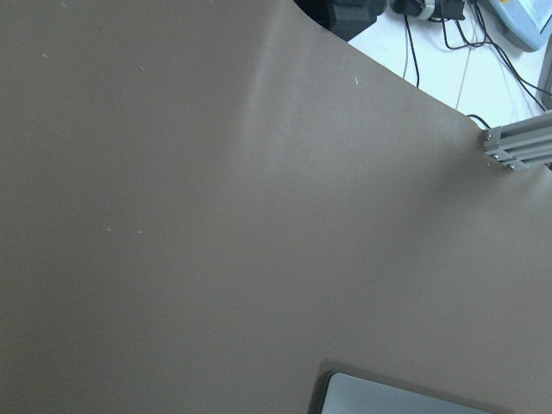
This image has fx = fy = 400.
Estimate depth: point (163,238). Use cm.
Looks like 34 centimeters.
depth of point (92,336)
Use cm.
31 centimeters, roughly.
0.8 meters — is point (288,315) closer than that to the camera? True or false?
True
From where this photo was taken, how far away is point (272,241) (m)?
It's 0.38 meters away.
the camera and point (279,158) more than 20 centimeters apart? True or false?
True
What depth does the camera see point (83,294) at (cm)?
Around 31 centimeters.
